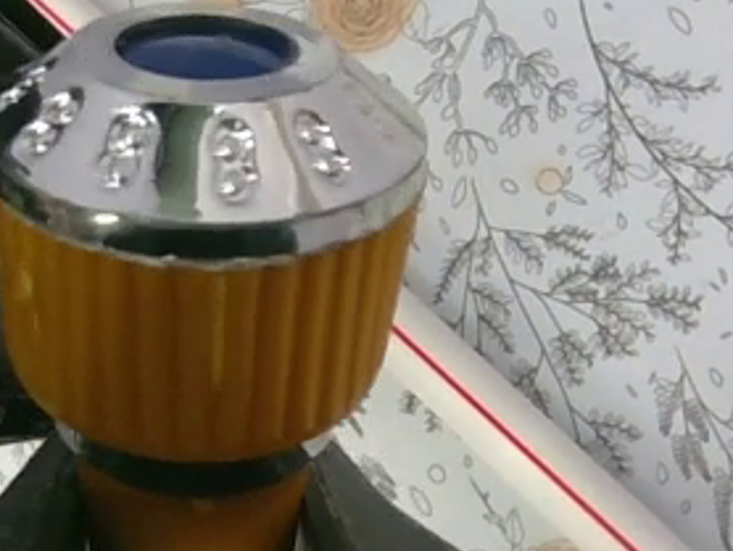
### Is the point at x=396, y=175 further away from the camera than the point at x=726, y=267?
no

### In this picture, how far from the camera is the point at x=278, y=114? (in inches) No need to be exact. Number only.
4

### How far back from the lens is the point at x=22, y=85? (in inches) No need to be exact. Number only.
4

